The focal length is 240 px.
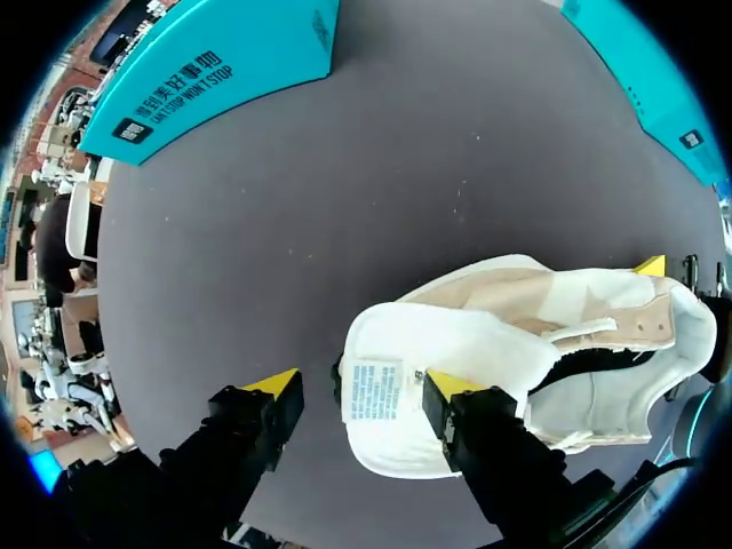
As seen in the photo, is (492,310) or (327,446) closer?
(492,310)

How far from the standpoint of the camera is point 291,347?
0.183m

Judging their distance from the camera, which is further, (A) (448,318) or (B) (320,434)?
(B) (320,434)

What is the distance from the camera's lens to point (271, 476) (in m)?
0.199

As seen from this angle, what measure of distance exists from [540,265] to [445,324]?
9.4cm

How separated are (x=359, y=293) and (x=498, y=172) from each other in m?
0.138

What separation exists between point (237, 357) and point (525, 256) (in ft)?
0.823

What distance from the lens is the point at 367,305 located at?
0.170 m

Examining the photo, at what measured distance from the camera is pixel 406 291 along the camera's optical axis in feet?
0.540

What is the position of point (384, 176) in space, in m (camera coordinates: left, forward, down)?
(-0.015, 0.164, -0.075)

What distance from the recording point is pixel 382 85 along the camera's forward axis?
16.0 cm

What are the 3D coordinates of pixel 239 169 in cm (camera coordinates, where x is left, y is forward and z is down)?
(11.7, 18.9, -10.4)

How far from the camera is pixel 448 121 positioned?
0.152m

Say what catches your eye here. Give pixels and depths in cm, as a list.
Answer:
- white tongue (383, 389): 11.1 cm

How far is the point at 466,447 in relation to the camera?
0.193 ft

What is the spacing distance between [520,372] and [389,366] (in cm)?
6.3

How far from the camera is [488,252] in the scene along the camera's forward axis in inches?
5.99

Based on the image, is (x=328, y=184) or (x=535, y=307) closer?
(x=535, y=307)
